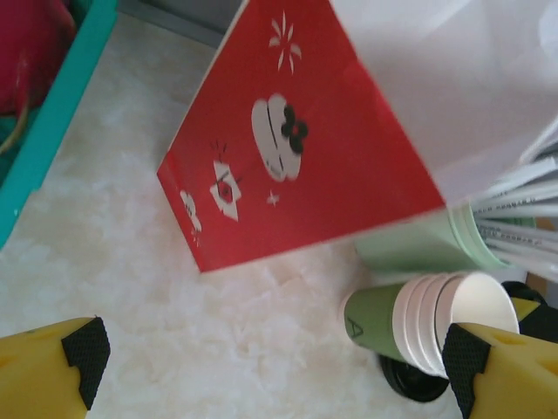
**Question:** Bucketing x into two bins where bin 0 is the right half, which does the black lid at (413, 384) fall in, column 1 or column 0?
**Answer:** column 0

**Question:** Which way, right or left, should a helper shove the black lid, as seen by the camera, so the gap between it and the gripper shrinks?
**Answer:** left

